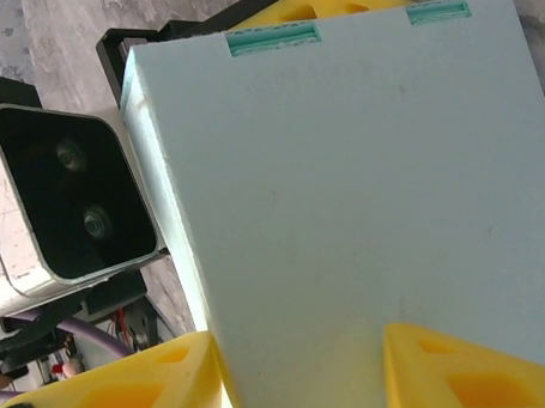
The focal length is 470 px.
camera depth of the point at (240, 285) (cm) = 9
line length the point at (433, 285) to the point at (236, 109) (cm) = 6
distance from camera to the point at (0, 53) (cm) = 64
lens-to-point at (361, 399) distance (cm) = 9
